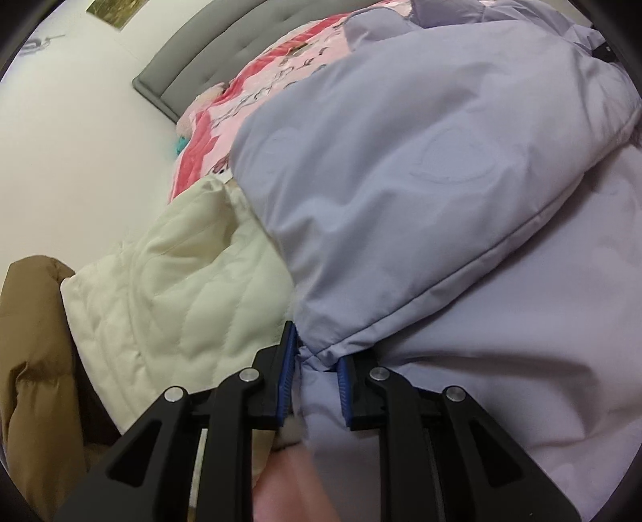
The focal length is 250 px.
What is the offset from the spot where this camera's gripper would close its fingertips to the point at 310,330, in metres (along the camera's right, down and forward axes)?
(-0.002, -0.012, -0.038)

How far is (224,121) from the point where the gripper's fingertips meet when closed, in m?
0.758

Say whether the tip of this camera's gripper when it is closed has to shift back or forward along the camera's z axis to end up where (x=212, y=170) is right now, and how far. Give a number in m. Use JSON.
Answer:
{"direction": "forward", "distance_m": 0.270}

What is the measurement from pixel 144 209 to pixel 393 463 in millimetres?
994

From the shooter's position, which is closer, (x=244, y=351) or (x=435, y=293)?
(x=435, y=293)

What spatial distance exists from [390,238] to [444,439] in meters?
0.064

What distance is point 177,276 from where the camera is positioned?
5.21 inches

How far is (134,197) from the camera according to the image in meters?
0.708

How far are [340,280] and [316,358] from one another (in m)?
0.032

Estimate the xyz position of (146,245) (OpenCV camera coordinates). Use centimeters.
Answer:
(-11.5, -1.7, 13.7)

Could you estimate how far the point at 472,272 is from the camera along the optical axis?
0.063 meters

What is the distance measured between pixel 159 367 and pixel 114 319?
50 mm

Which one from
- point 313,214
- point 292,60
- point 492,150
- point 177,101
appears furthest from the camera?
point 177,101

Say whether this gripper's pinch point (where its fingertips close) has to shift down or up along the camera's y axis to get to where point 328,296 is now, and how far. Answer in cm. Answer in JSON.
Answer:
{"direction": "up", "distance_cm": 2.6}

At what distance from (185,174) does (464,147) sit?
0.640 metres

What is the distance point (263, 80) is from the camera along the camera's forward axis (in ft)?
2.208

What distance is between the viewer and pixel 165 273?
0.424 feet

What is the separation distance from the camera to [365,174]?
89mm

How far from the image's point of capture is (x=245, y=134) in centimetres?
15.8

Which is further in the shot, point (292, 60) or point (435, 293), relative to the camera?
point (292, 60)

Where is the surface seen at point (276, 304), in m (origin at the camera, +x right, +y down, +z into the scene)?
(-0.020, 0.017, 0.119)

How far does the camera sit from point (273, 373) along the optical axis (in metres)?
0.077

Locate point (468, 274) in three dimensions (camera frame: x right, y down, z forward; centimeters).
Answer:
(4.5, 0.1, 6.4)

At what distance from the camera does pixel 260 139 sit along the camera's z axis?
14.7cm

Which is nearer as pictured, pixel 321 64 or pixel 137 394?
pixel 137 394

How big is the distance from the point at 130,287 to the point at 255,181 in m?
0.106

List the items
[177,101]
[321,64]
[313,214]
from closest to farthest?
[313,214] < [321,64] < [177,101]
